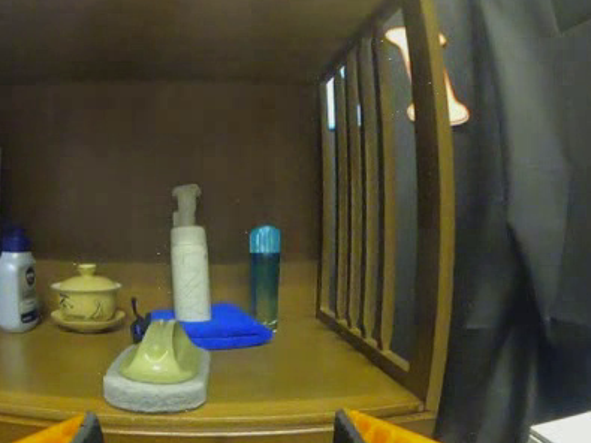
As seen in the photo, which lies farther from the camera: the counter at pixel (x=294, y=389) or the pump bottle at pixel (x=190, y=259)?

The pump bottle.

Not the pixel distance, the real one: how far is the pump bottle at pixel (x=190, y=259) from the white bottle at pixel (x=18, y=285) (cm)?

About 20.2 cm.

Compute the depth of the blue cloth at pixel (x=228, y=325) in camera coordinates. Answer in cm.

About 50.5 cm.

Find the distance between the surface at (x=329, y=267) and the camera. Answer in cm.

About 63.5 cm.

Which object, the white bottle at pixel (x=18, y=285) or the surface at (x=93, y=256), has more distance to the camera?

The surface at (x=93, y=256).

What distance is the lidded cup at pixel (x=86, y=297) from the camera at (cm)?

About 49.8 cm.

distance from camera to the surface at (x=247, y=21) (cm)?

About 45.9 cm.

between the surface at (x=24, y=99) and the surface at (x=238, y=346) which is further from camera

The surface at (x=24, y=99).

